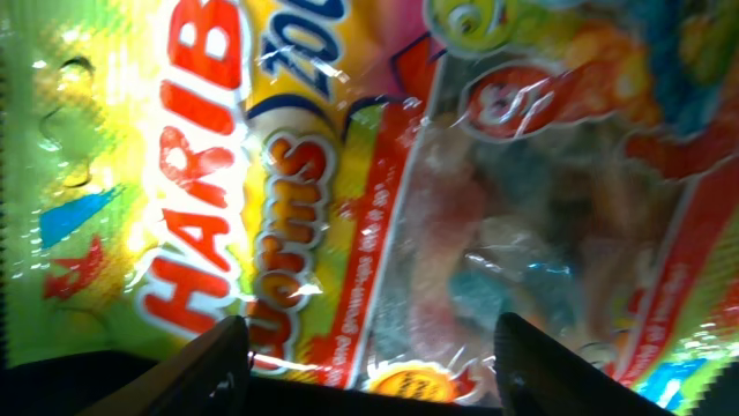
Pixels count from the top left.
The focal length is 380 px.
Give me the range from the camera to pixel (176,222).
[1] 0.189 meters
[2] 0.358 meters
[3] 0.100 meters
3
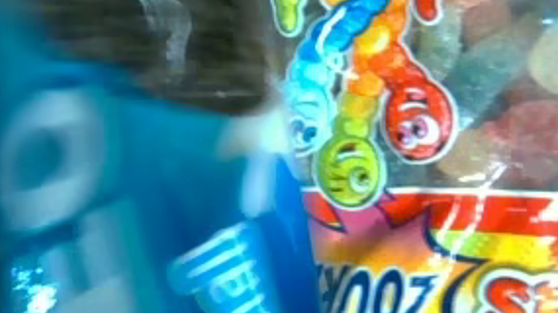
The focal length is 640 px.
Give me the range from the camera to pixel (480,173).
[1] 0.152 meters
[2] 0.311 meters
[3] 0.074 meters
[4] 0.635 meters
1
